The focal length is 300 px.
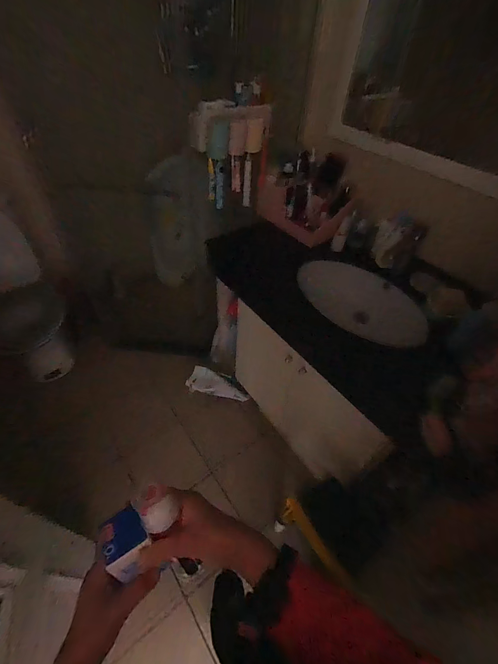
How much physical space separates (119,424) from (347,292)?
3.691ft

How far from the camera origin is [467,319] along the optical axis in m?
0.819

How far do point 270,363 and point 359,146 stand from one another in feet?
2.921

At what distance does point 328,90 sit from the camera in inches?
40.46

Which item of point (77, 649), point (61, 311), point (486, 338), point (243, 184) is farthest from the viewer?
point (61, 311)

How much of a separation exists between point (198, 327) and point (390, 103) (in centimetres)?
132.7

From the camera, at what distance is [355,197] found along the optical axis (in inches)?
45.85

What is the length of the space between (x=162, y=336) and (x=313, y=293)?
773 millimetres

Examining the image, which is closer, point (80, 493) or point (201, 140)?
point (201, 140)

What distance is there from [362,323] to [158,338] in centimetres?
95.5

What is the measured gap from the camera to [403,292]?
1008 mm

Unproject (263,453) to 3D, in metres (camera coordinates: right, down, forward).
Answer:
(0.063, 0.539, 1.326)

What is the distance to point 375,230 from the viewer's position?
106.8 centimetres

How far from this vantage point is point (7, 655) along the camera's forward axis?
587mm

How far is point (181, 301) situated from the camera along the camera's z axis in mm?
1563

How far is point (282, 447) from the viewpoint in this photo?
131.6 centimetres

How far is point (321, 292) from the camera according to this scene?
3.927 ft

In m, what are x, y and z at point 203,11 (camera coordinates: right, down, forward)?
(-0.213, -1.501, 1.396)

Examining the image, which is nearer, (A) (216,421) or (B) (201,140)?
(B) (201,140)

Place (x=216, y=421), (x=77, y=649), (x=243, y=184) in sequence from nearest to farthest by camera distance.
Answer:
1. (x=77, y=649)
2. (x=243, y=184)
3. (x=216, y=421)

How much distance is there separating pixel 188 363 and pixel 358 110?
1346 mm

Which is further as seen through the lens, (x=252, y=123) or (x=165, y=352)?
(x=165, y=352)

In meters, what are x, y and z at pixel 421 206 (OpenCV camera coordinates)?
(0.600, -0.437, 1.041)
